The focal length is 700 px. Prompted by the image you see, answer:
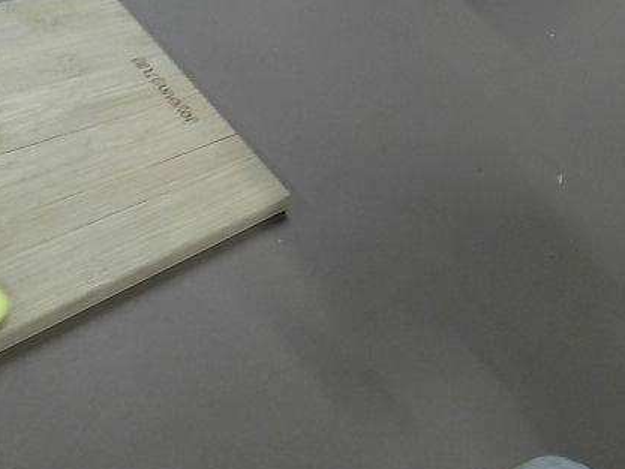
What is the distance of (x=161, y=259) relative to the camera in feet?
1.399

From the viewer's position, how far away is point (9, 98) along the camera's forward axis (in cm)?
45.9

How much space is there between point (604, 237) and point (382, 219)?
215 mm

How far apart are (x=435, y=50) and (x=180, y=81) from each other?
0.284 metres

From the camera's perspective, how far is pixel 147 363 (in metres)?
0.402

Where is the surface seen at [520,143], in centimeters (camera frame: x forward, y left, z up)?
(63.9, -19.5, 8.5)

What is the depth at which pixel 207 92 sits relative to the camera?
1.787 ft

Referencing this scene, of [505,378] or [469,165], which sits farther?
[469,165]

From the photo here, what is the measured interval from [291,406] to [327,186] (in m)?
0.180

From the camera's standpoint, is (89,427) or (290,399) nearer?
(89,427)

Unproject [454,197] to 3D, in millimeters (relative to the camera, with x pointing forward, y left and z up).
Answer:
(567, -117, 31)

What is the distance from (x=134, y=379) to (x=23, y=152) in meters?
0.159

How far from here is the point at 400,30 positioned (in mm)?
685

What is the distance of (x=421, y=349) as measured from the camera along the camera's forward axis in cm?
46.8

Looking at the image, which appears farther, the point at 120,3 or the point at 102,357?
the point at 120,3

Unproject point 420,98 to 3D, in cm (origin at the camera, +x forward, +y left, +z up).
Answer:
(63.0, -9.9, 12.5)

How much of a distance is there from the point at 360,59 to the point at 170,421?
1.251 ft

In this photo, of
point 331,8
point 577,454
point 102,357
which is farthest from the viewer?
point 331,8

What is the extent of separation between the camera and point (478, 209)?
568 mm

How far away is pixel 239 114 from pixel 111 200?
143 mm

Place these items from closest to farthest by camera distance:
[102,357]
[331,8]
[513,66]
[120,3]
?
[102,357] → [120,3] → [331,8] → [513,66]

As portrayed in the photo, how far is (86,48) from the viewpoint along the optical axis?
507 mm

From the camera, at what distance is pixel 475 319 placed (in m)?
0.497
